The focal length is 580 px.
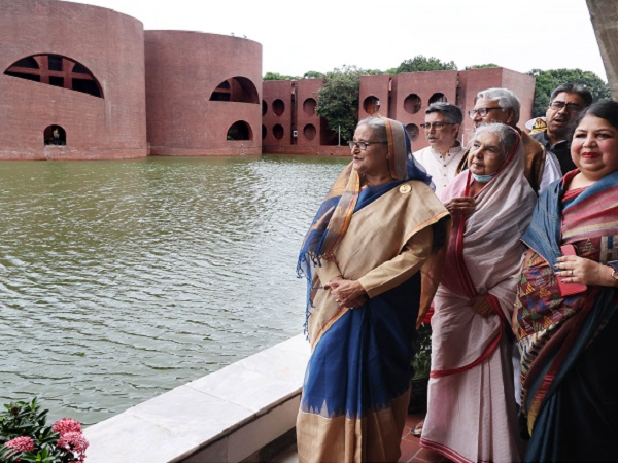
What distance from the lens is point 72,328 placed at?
516 cm

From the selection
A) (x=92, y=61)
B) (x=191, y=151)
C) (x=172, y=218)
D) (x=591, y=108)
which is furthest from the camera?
(x=191, y=151)

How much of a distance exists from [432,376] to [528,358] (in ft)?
2.14

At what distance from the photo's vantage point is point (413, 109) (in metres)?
27.6

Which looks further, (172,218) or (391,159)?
(172,218)

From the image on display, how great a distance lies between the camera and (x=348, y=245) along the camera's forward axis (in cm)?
212

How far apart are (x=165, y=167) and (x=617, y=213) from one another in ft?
62.8

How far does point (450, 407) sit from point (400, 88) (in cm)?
2598

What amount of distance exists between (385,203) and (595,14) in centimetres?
211

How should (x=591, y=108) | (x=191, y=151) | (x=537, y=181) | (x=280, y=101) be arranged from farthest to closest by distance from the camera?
(x=280, y=101)
(x=191, y=151)
(x=537, y=181)
(x=591, y=108)

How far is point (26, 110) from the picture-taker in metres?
19.6

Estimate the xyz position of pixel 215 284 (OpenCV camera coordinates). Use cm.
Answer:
(-108, 62, 666)

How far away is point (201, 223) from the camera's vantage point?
32.6 ft

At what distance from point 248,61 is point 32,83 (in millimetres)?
10691

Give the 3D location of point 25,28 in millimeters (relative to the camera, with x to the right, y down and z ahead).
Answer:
(-9625, -6905, 19151)

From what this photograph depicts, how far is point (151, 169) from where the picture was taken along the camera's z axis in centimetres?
1892

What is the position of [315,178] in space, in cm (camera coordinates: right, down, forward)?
(20, -164, 1792)

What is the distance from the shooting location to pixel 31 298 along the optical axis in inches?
232

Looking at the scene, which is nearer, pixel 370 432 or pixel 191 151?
pixel 370 432

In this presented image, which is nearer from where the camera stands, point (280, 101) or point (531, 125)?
point (531, 125)

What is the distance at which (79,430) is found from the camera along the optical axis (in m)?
1.85

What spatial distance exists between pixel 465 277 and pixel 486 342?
270 millimetres

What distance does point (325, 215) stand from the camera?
217 centimetres
